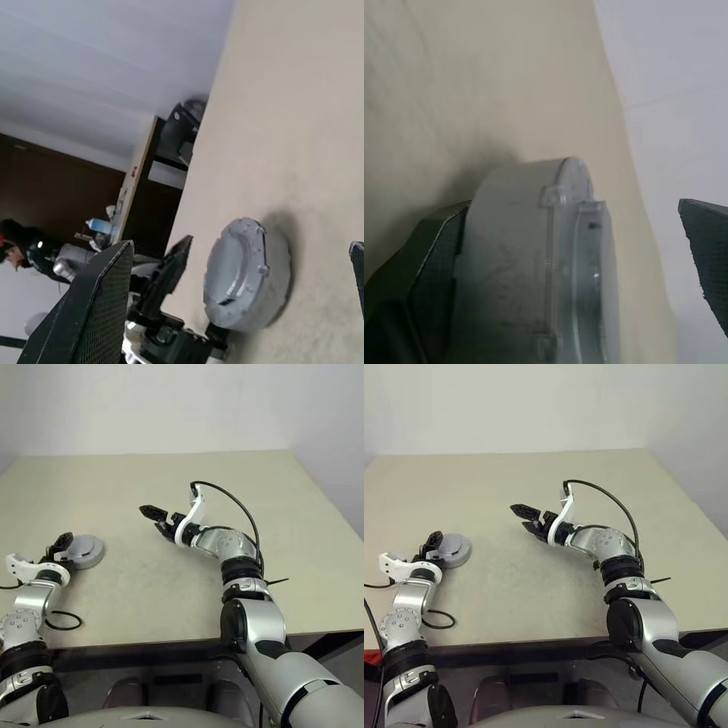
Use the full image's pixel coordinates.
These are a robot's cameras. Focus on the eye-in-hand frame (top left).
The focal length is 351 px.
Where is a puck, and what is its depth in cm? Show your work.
Position in the image: (246, 274)
Endpoints: (237, 330), (258, 221)
Apparent span = √((258 - 237)² + (330 - 221)²) = 111 px
Actual span ≈ 7.8 cm
Distance = focal length · actual span / apparent span = 351 · 7.8 / 111 = 24.7 cm
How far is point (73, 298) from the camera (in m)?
0.07
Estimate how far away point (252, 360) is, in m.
0.25
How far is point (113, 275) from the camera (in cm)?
8.4
